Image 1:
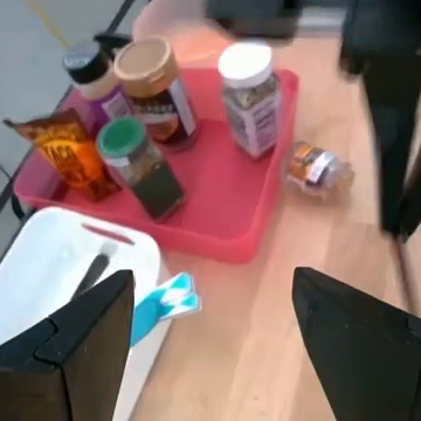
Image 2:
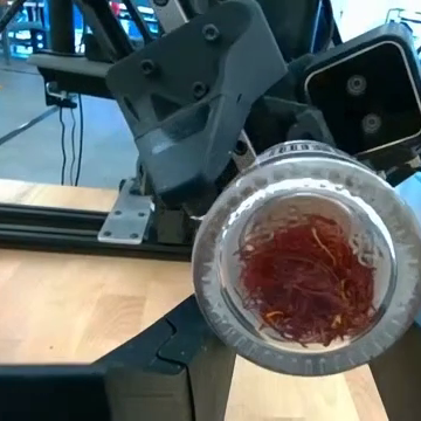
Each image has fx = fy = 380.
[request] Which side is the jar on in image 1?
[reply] left
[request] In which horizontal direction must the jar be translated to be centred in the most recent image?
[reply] left
